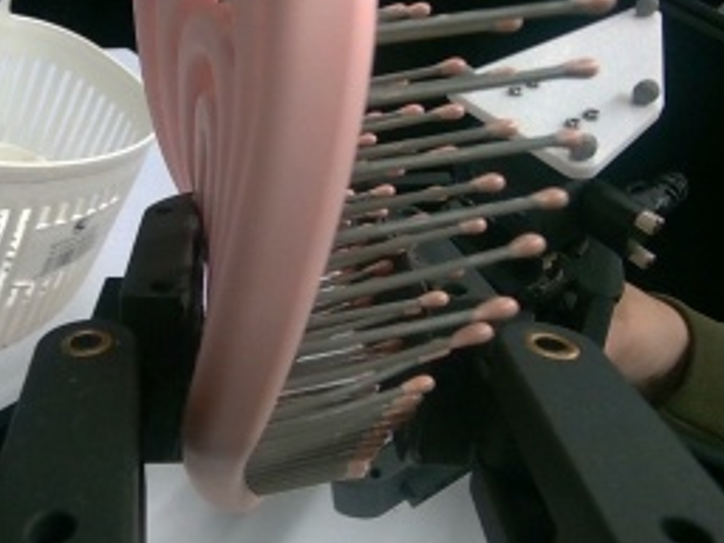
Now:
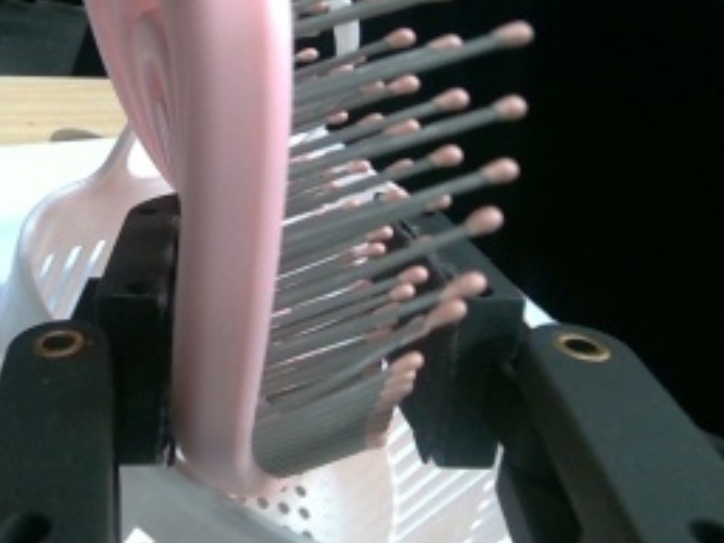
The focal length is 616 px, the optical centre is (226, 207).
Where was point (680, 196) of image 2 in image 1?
hidden
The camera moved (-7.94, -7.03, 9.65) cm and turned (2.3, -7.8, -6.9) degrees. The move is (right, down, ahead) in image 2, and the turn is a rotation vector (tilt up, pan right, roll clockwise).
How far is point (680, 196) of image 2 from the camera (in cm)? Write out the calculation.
Same point in image 1: hidden, so can't triangulate
Estimated depth ≈ 104.3 cm
